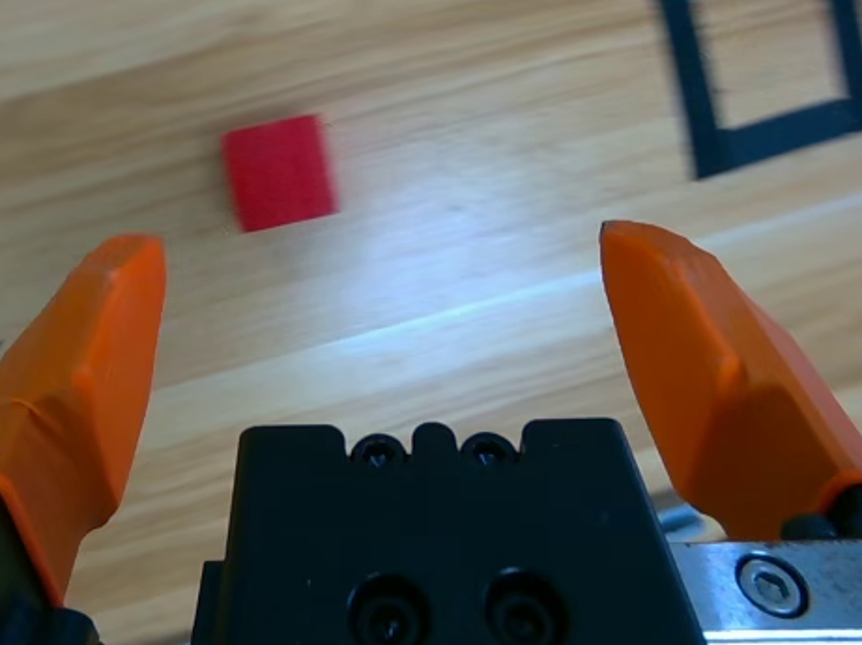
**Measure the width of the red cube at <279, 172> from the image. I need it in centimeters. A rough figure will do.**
About 4 cm across.

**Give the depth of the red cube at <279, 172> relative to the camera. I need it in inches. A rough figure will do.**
11 in or so.

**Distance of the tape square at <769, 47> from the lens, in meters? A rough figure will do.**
Depth: 0.34 m.

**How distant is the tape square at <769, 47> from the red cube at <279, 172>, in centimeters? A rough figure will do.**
I get 24 cm.

